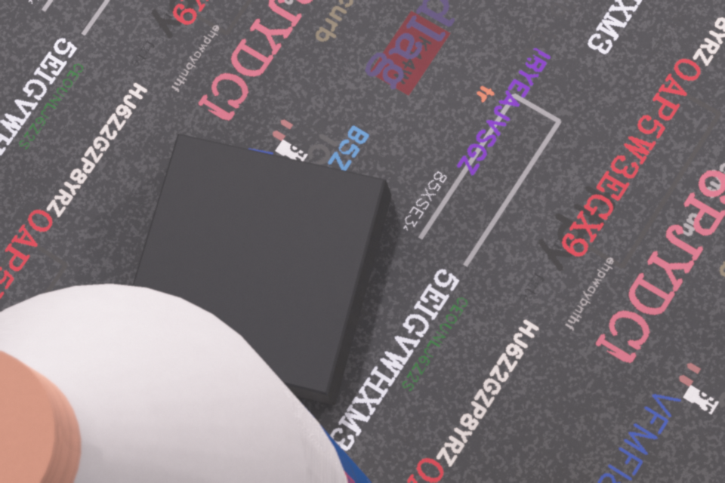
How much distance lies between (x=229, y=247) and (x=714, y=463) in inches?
6.83

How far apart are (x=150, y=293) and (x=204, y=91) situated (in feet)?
0.89

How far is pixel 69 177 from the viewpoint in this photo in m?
0.63

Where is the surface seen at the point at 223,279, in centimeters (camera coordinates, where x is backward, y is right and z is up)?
(-59.2, -4.6, -1.3)

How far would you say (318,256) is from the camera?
59.0 centimetres

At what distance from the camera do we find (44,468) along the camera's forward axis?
0.930ft

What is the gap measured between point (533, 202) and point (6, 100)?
0.630 feet

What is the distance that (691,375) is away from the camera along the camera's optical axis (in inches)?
23.08

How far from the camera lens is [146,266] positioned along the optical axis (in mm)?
596

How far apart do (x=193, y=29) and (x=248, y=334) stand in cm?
12.1

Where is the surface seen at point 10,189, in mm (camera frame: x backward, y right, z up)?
(-631, -124, 19)

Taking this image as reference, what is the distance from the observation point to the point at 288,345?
22.96 inches

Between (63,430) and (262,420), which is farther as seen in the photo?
(262,420)

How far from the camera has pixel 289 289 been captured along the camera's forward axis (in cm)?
58.8

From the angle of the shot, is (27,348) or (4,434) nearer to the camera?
(4,434)

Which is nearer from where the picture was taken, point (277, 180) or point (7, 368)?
point (7, 368)

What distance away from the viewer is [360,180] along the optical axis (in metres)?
0.59
